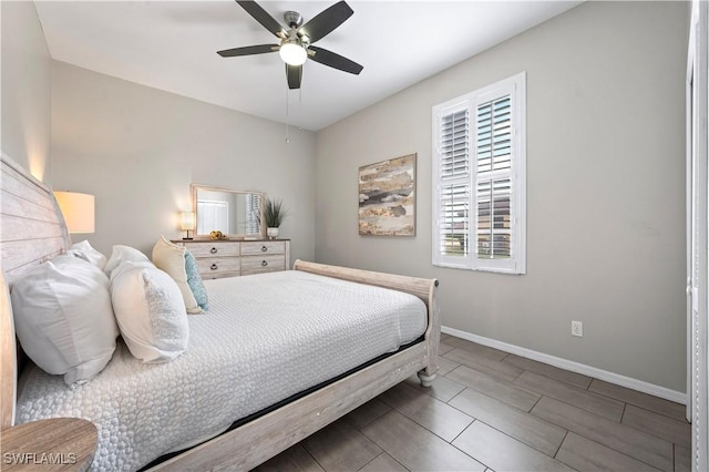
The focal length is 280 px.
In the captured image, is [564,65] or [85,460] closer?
[85,460]

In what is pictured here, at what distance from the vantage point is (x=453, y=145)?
3047 millimetres

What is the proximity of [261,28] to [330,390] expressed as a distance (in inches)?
113

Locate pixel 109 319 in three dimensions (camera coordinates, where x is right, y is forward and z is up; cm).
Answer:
(-87, 101, -30)

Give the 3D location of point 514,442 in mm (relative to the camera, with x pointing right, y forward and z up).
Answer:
(845, 1499, -1090)

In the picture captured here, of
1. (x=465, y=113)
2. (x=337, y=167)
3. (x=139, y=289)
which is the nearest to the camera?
(x=139, y=289)

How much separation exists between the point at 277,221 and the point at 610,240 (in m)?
3.79

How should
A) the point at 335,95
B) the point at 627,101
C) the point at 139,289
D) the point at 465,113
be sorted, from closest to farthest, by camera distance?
the point at 139,289, the point at 627,101, the point at 465,113, the point at 335,95

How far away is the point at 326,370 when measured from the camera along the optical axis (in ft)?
4.58

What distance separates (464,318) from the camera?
2.95 metres

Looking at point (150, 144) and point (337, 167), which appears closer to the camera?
point (150, 144)

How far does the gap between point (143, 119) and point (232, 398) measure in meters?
3.67

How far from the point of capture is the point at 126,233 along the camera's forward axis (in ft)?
10.8

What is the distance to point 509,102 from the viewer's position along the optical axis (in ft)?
8.57

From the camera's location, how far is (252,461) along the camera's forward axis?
1157 millimetres

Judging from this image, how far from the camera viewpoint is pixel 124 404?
874mm

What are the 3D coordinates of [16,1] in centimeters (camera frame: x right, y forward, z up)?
(-213, 179, 147)

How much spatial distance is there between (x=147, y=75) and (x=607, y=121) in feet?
14.4

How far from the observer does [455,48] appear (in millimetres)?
2707

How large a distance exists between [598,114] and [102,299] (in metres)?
3.16

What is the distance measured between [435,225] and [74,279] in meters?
2.91

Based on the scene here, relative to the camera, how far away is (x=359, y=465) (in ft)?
4.43

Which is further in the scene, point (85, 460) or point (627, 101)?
point (627, 101)
